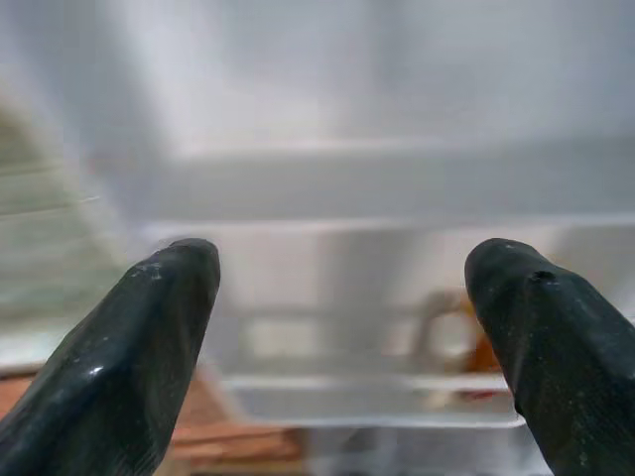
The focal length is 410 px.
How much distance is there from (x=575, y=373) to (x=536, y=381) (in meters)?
0.011

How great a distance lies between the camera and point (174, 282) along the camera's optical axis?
7.3 cm

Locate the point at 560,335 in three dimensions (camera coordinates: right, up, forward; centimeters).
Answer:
(3.9, -1.6, 6.5)

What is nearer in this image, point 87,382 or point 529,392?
point 87,382

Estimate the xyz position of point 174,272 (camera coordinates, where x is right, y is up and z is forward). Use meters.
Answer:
(-0.027, -0.006, 0.075)

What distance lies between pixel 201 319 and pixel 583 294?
0.074 meters

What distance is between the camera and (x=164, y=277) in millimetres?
73

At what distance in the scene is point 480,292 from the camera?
9.5 centimetres

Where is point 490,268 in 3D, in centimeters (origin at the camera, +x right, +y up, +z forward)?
(3.8, -0.7, 9.1)

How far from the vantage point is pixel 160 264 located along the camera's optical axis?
76 mm

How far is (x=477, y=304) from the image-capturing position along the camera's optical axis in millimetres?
98

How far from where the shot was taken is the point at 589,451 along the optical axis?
0.199 ft

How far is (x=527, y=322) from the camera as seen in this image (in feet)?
0.243

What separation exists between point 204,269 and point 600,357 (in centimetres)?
7.4

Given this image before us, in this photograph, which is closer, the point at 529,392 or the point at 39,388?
the point at 39,388

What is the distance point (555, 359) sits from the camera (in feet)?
0.219

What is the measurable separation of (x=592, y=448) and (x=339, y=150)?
23.0 centimetres

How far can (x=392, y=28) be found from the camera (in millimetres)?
219

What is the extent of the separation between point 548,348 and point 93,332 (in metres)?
0.073

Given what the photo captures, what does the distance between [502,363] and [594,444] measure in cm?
2.8
